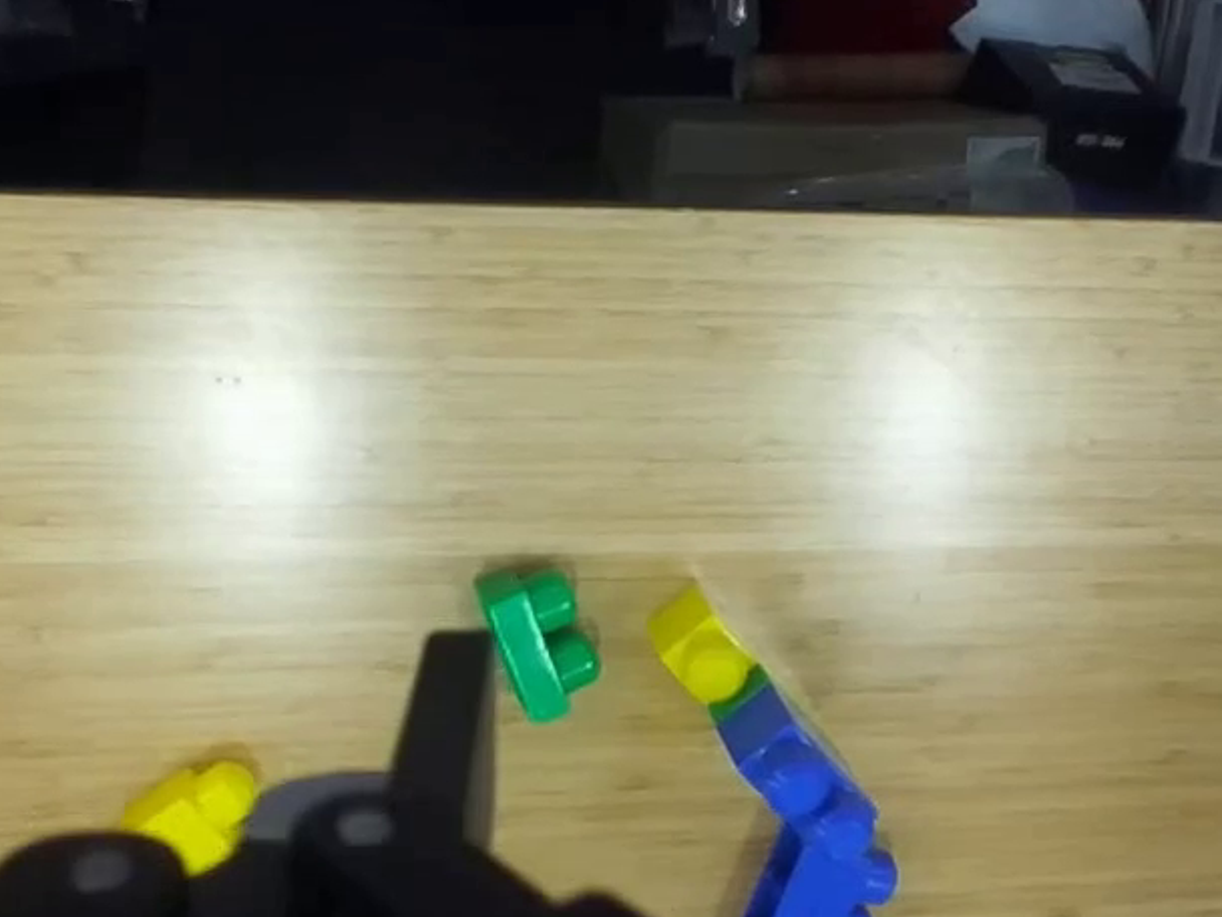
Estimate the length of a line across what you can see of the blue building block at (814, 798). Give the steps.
Actual size: about 8.2 cm
Edges: (738, 702), (858, 853)
Apparent size = sqrt((858 - 738)^2 + (853 - 702)^2) = 193 px
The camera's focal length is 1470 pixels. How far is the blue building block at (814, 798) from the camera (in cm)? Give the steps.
Distance = focal length * actual size / apparent size = 1470 * 8.2 / 193 = 62.5 cm
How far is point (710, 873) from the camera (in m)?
0.738
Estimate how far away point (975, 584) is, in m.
0.704
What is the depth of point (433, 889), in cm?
10.7
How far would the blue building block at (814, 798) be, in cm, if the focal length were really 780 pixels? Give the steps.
Distance = focal length * actual size / apparent size = 780 * 8.2 / 193 = 33.1 cm
